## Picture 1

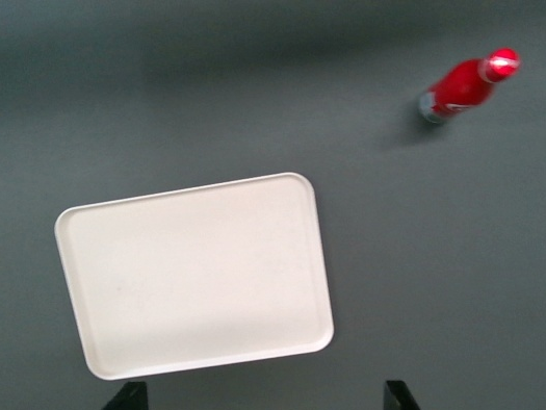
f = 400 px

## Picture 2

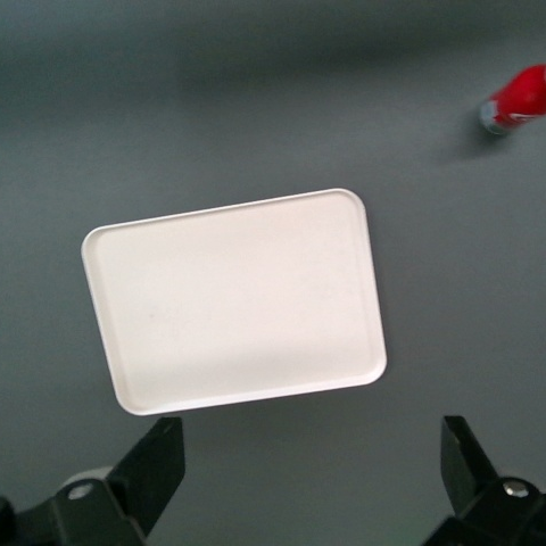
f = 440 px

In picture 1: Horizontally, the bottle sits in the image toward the right.
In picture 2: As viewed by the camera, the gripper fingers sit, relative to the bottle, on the left.
